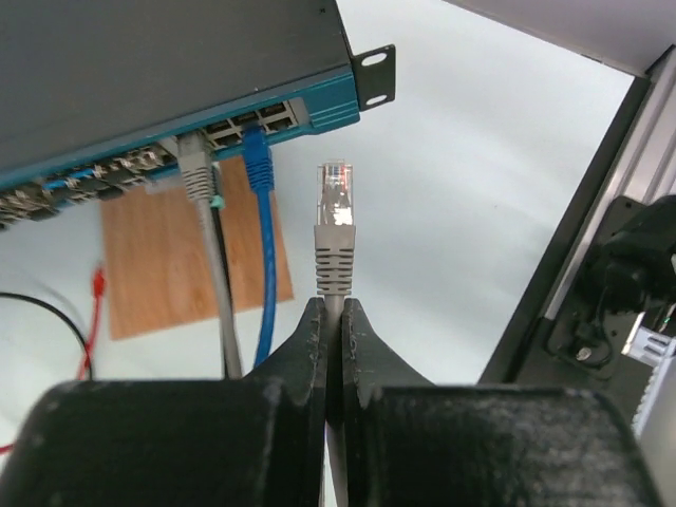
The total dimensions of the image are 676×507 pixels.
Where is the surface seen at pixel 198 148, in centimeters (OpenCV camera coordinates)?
(-6.8, -5.1, 19.5)

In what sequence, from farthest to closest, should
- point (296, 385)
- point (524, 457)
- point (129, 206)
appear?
point (129, 206), point (296, 385), point (524, 457)

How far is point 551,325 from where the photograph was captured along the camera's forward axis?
0.443 meters

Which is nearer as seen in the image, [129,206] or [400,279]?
[400,279]

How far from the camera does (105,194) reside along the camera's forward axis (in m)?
0.211

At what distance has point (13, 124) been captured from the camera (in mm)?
196

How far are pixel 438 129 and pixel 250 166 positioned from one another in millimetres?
363

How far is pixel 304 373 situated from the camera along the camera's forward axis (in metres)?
0.081

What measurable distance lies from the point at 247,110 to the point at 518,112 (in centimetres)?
42.4

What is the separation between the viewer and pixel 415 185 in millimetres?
495

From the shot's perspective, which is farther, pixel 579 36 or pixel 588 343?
pixel 579 36

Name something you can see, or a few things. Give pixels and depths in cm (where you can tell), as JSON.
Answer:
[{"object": "black frame rail", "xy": [570, 265], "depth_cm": 45.8}, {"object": "plugged blue cable", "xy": [256, 163]}, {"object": "clear plug", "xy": [336, 194]}, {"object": "brown wooden board", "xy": [160, 255], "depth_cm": 49.8}, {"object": "grey cable", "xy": [195, 174]}]

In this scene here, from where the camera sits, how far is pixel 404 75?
528mm

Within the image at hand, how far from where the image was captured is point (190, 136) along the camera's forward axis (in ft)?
0.641

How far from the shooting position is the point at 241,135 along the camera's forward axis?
209 mm

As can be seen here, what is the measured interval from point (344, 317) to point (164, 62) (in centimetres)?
15.7

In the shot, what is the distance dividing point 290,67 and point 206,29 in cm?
4.8

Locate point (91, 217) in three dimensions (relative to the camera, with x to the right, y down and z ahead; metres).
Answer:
(-0.322, -0.051, 0.527)
